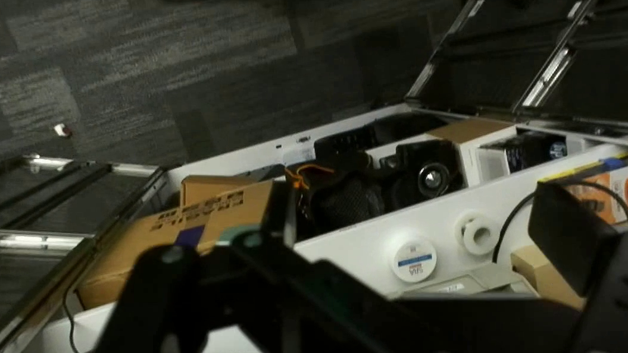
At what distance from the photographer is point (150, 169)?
1373mm

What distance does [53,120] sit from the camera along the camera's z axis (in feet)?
4.921

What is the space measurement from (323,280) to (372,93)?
5.130 feet

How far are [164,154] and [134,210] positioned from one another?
0.579 metres

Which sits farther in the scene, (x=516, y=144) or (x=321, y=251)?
(x=516, y=144)

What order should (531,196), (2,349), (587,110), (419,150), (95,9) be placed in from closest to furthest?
1. (2,349)
2. (531,196)
3. (587,110)
4. (419,150)
5. (95,9)

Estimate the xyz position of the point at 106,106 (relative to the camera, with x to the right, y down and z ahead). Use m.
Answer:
(-0.696, -0.238, 1.508)

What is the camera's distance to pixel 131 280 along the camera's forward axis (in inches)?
3.91

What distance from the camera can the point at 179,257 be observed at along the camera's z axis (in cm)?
10.6

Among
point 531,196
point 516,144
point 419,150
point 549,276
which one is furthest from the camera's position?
point 419,150

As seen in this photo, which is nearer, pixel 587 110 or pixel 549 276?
pixel 549 276

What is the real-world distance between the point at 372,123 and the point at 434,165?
0.490 metres

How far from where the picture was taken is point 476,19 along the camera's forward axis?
1317 mm

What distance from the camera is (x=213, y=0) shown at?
1484mm

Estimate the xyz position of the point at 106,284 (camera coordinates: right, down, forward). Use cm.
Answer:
(-31.7, 16.6, 68.6)

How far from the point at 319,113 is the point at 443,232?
3.421 ft

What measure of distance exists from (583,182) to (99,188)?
111.0 cm

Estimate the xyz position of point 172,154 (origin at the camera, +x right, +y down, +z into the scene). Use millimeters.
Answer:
(-494, -79, 1563)

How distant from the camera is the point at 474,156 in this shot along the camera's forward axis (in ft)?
2.790

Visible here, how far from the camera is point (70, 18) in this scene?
4.754ft

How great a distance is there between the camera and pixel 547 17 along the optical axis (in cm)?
96.0

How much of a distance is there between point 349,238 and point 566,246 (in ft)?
1.565
